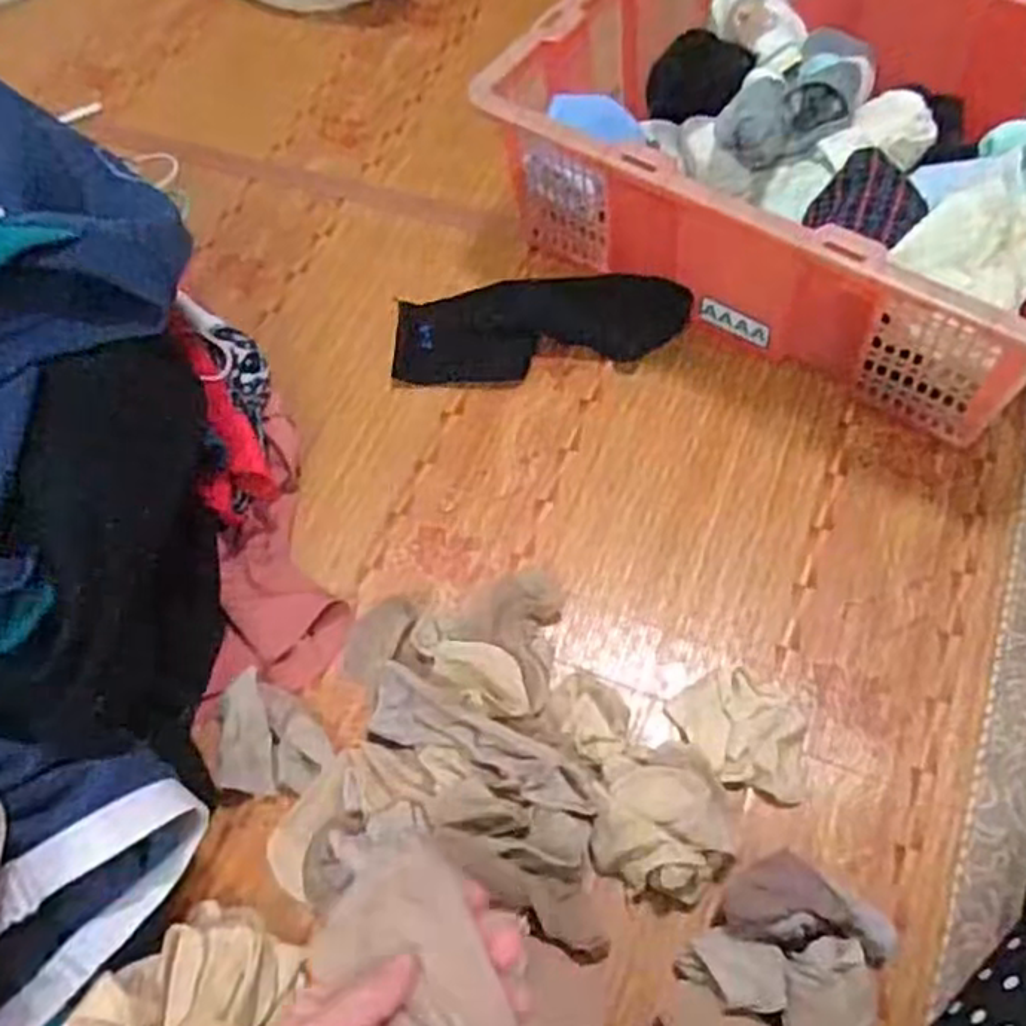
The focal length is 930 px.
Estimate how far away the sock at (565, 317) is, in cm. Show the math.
Edges: (395, 340), (690, 321)
Actual span ≈ 24.3 cm
Apparent span = sqrt((690 - 395)^2 + (340 - 321)^2) = 296 px
Distance from the camera = focal length * actual span / apparent span = 930 * 24.3 / 296 = 76.3 cm
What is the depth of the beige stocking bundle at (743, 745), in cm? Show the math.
Edges: (696, 681), (802, 799)
Actual span ≈ 10.4 cm
Apparent span = sqrt((802 - 696)^2 + (799 - 681)^2) = 159 px
Distance from the camera = focal length * actual span / apparent span = 930 * 10.4 / 159 = 60.8 cm
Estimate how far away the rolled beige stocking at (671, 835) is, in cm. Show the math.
Edges: (678, 743), (678, 907)
Actual span ≈ 9.9 cm
Apparent span = 907 - 743 = 164 px
Distance from the camera = focal length * actual span / apparent span = 930 * 9.9 / 164 = 56.1 cm
